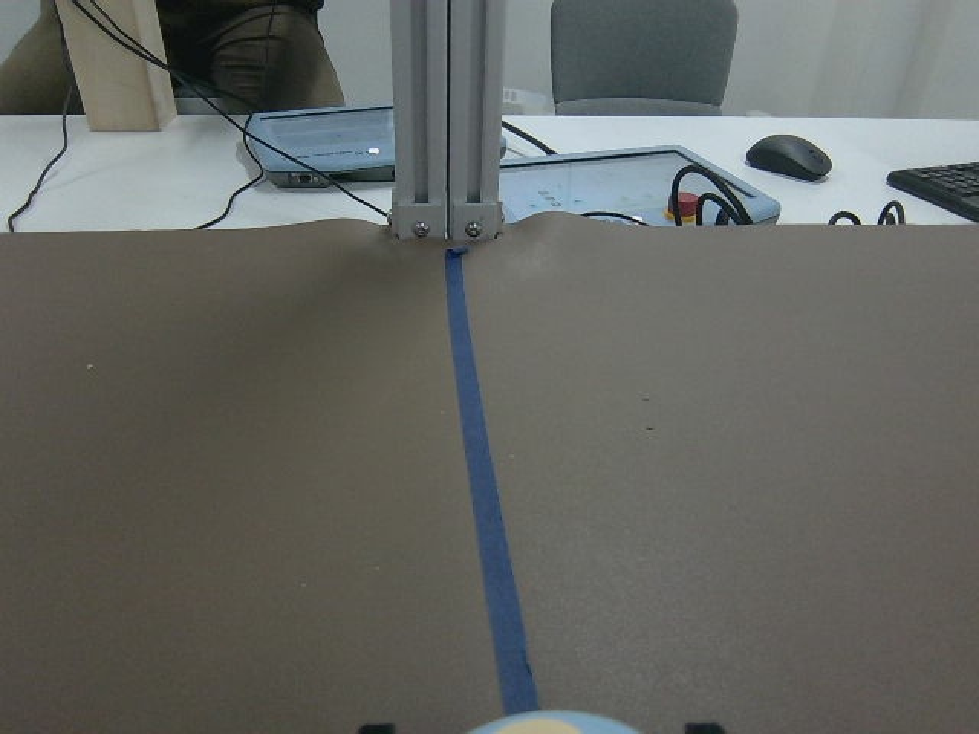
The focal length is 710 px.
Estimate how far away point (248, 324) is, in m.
0.352
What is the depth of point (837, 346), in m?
0.352
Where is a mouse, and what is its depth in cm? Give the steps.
Pixel: (790, 156)
Edge pixels: (753, 146), (830, 166)
Size in the image = sqrt((830 - 753)^2 + (166 - 146)^2) = 80 px
Real size: about 9.0 cm
Distance = focal length * real size / size in the image = 710 * 9.0 / 80 = 79.9 cm
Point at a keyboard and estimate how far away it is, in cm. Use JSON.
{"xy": [950, 187], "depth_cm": 78.1}
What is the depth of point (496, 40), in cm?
38.6
